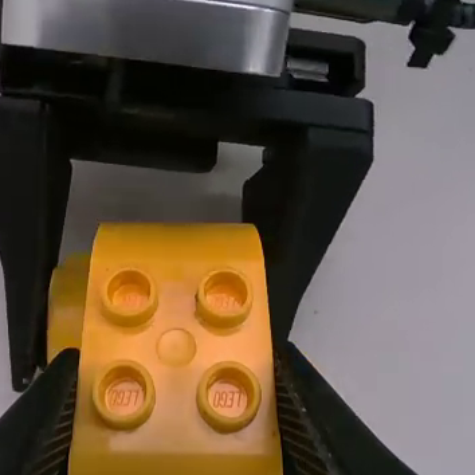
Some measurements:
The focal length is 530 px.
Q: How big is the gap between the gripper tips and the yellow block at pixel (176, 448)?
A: 1.8 cm
